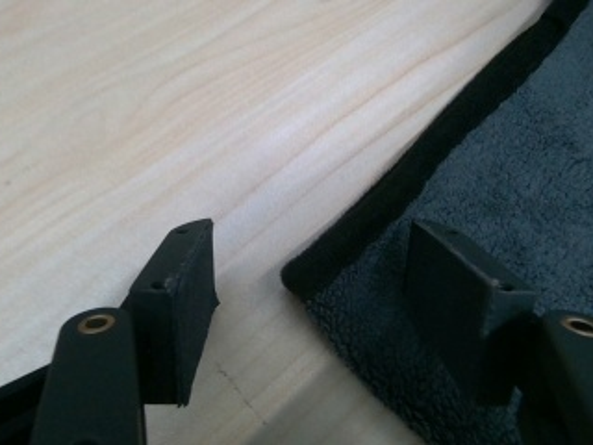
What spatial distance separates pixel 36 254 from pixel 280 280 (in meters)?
0.07

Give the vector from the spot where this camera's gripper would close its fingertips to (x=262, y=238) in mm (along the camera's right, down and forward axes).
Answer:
(-14, -3, 7)

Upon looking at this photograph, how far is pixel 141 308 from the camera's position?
6.6 cm

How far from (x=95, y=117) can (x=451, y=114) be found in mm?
119

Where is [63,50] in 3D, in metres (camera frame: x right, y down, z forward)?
(-0.090, -0.066, 0.150)

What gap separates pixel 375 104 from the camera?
0.15 m

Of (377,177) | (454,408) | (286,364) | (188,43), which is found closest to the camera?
(454,408)

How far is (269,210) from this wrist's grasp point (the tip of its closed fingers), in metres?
0.02

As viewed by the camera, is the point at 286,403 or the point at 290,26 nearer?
the point at 286,403

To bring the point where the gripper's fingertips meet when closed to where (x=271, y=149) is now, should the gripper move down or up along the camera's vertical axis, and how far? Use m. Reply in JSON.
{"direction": "up", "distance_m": 0.032}

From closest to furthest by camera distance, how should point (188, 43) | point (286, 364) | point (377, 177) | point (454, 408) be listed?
point (454, 408) < point (286, 364) < point (377, 177) < point (188, 43)

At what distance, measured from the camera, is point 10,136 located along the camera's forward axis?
13.1 cm

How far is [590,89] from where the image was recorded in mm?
136

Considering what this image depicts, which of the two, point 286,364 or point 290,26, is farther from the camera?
point 290,26

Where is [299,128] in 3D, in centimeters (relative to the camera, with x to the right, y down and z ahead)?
(0.1, -3.2, 13.9)

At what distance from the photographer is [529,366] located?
0.218 feet

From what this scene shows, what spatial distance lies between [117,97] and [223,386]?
106mm

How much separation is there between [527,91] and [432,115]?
0.03m

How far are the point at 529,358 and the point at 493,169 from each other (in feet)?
0.20

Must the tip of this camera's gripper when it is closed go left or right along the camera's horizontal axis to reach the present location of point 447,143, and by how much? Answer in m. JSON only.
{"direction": "right", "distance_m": 0.039}

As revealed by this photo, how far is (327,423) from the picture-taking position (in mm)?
99

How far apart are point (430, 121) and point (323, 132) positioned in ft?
0.13

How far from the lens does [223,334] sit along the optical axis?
0.351ft

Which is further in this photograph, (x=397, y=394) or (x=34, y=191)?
(x=34, y=191)

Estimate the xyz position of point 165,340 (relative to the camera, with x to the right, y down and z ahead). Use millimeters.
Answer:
(-22, 20, 67)

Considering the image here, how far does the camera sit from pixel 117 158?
0.13 meters

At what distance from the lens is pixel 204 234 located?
0.09 metres
